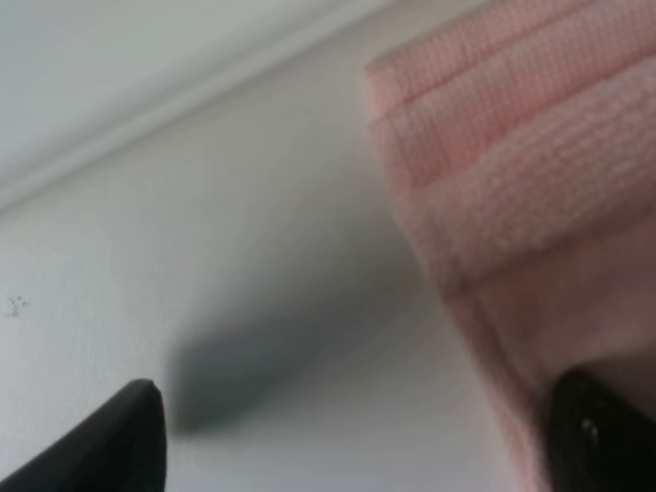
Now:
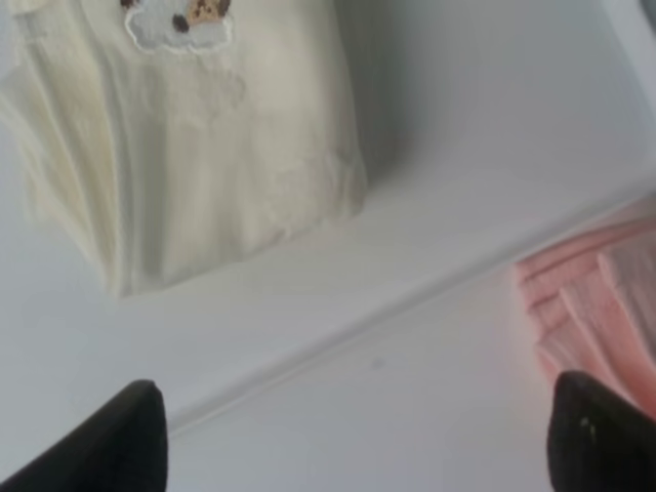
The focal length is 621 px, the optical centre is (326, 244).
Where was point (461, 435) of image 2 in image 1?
[242, 447]
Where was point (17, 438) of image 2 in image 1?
out of view
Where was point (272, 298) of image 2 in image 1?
out of view
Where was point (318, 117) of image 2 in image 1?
out of view
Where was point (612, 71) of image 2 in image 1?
out of view
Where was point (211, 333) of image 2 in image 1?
out of view
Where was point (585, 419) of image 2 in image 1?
on the gripper
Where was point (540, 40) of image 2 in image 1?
out of view
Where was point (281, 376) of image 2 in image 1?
out of view
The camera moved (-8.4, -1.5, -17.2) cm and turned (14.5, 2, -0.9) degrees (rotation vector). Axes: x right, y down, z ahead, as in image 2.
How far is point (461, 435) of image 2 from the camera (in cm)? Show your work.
In image 1: (242, 447)
Lens distortion: small
With the camera's turn undone = (242, 447) rotated by (-14.5, -2, 0.9) degrees = (202, 641)
Parallax in x = 202 - 461 = -259 px
Pixels from centre = 202 - 326 = -124 px
Depth = (focal length * move right - pixels from centre * move ahead) / parallax = (621 * (-8.4) - (-124) * (-17.2)) / (-259) = (-5216.4 - 2132.8) / (-259) = -7349.2 / (-259) = 28.4 cm
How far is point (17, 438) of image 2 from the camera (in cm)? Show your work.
In image 1: out of view, so can't triangulate
Estimated depth ≈ 27.7 cm
